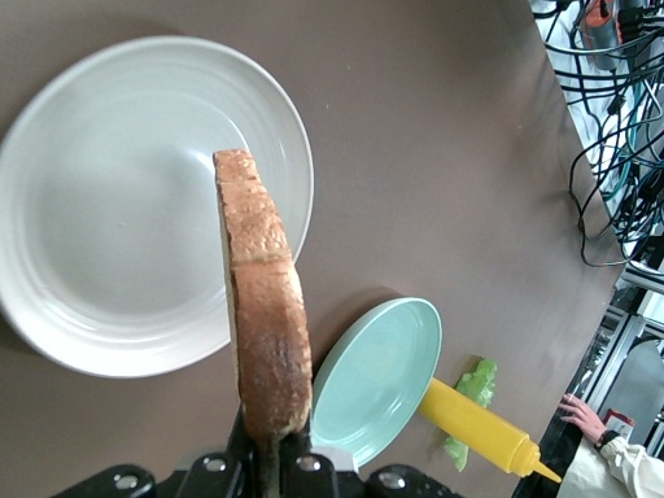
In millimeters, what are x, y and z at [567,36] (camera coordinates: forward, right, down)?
(596, 276, -250)

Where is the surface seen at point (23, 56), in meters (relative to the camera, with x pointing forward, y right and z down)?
(0.218, -0.141, -0.088)

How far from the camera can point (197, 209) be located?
305mm

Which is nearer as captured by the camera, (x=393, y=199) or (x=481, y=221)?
(x=393, y=199)

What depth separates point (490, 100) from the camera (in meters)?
0.522

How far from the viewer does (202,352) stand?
1.090ft

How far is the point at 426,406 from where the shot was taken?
614 millimetres

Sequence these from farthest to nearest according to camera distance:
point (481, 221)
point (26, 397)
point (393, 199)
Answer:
point (481, 221), point (393, 199), point (26, 397)

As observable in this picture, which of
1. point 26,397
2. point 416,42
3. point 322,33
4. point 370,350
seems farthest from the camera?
point 370,350

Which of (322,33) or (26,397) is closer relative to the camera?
(26,397)

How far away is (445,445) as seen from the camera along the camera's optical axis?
2.511 feet

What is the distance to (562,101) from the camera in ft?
2.126

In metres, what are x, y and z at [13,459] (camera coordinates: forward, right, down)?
(0.287, -0.188, 0.124)

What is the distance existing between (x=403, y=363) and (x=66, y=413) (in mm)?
365

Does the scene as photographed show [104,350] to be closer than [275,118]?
Yes

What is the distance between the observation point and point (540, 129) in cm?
62.9

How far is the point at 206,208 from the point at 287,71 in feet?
0.344

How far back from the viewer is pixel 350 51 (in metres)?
0.360

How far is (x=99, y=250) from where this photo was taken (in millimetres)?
268

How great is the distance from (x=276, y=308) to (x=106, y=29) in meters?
0.194

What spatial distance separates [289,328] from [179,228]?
0.650ft

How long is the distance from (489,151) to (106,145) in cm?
42.5

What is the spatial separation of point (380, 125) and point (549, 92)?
310 mm
